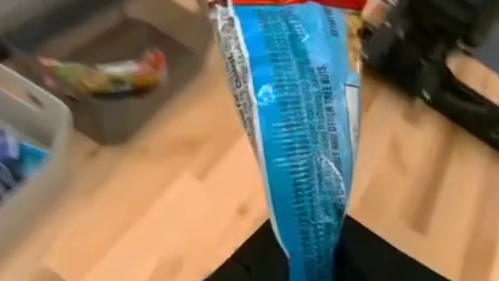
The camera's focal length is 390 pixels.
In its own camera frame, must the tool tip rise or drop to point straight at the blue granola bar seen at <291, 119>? up
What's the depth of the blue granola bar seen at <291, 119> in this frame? roughly 84mm
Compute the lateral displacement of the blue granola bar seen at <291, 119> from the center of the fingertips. left: 7mm
